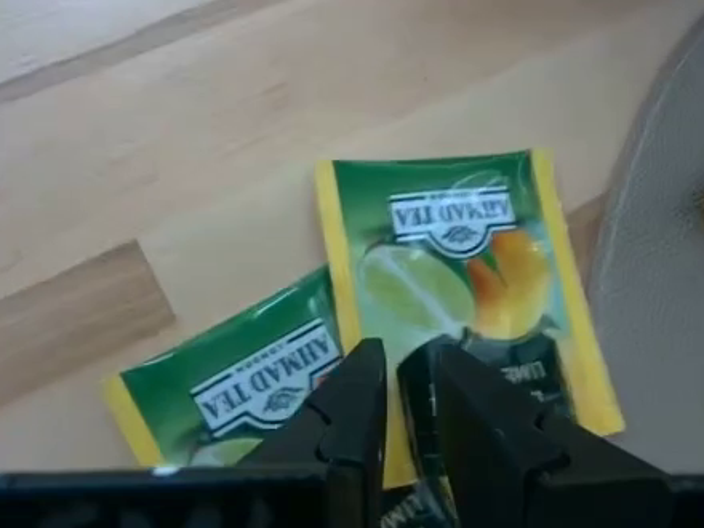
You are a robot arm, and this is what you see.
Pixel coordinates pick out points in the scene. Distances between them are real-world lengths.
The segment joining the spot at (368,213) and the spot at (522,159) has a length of 5 cm.
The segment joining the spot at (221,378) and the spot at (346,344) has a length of 3 cm.
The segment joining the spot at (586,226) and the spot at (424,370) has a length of 6 cm.
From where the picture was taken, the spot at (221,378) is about 12 cm away.
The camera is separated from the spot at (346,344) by 12 cm.
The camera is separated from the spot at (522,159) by 14 cm.
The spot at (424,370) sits 12 cm from the camera.
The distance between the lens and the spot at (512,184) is 14 cm.
